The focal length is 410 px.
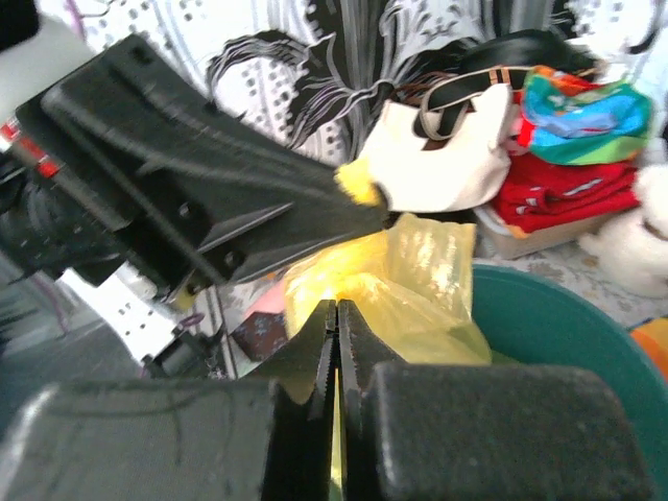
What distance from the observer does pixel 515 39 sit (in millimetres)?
652

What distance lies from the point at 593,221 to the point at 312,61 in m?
0.521

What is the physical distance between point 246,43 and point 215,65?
0.197ft

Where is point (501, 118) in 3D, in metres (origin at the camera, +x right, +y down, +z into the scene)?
(0.250, -0.207, 0.606)

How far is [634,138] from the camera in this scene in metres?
0.627

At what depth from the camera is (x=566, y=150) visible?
61.0 centimetres

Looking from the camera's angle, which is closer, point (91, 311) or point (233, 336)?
point (233, 336)

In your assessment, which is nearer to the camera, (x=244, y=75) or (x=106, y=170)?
(x=106, y=170)

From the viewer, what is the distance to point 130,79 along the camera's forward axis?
0.440ft

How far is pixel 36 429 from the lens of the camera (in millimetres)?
33

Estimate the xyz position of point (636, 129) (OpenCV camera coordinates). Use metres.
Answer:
(0.468, -0.197, 0.623)

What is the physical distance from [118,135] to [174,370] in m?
0.429

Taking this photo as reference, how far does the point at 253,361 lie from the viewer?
0.657 metres

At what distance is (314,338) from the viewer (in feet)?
0.336

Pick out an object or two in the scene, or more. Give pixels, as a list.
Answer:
- bag [407, 293]

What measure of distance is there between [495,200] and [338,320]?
0.584 metres

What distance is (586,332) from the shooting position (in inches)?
12.58

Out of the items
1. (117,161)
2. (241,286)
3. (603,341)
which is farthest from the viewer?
(241,286)
